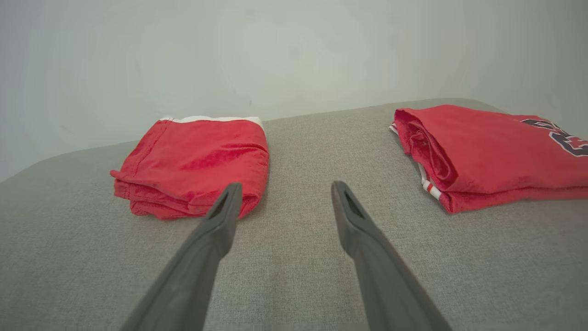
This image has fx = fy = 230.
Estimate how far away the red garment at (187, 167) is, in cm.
24.1
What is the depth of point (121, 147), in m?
0.449
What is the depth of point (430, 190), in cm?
21.1
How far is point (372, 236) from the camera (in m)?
0.078
